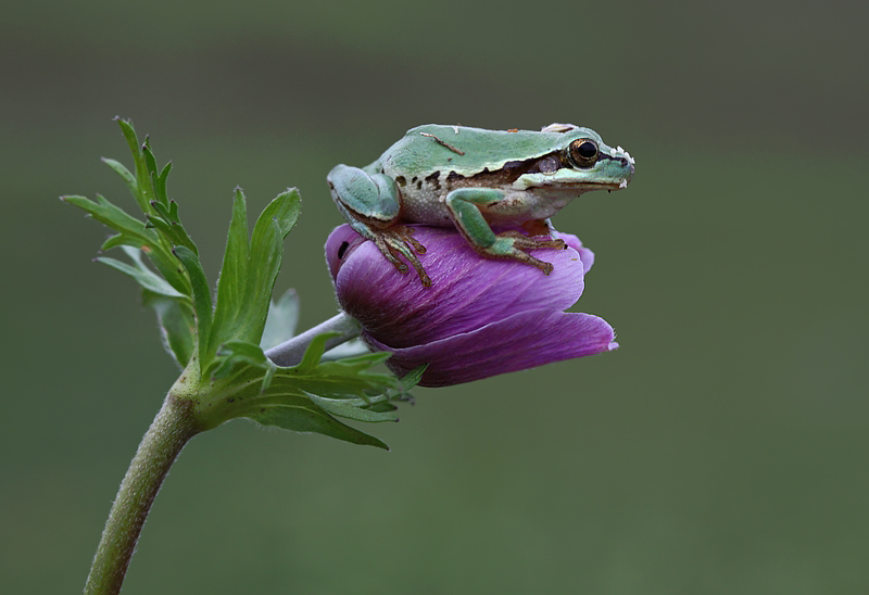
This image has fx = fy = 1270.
Question: Calculate the distance from the purple flower at x=465, y=307 to the green leaf at x=234, y=279.
Answer: About 3cm.

Question: Say how far the spot at pixel x=242, y=304 is from the spot at pixel x=517, y=212.
Answer: About 4cm.

Question: Estimate how far from the lens the frog at x=475, y=188 is.
Answer: About 18cm.

Question: I'd like the distance from the camera to the purple flower at x=465, y=307.
Answer: About 18cm.

Question: Please report the distance between the lens and the green leaf at x=234, y=279.
Answer: About 17cm.

Question: dist the spot at pixel x=460, y=198 to the spot at pixel x=424, y=260?
Answer: About 1cm.

Question: Distance of the spot at pixel x=424, y=260 from camera < 40cm? (Y/N)
Answer: Y.

